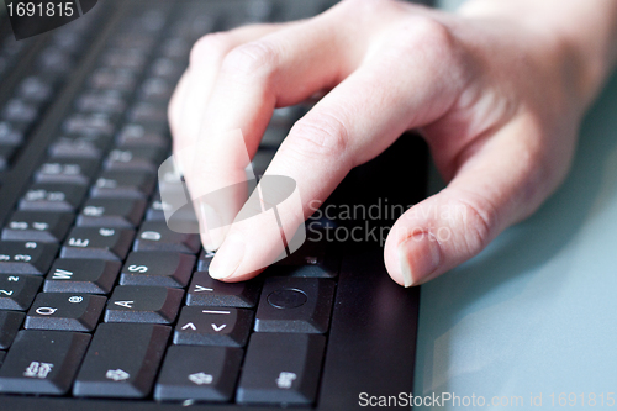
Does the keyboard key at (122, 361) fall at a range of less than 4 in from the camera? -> no
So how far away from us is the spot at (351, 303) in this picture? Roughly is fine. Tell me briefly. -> Maybe 8 in.
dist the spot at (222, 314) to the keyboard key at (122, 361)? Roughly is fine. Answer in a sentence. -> They're about 1 in apart.
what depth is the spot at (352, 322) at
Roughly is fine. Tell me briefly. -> Roughly 7 in from the viewpoint.
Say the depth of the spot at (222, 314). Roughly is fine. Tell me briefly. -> Estimated at 7 in.
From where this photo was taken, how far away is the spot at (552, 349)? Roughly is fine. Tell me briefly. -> About 7 in.
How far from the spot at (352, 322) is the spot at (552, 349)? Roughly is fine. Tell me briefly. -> Looks like 2 in.
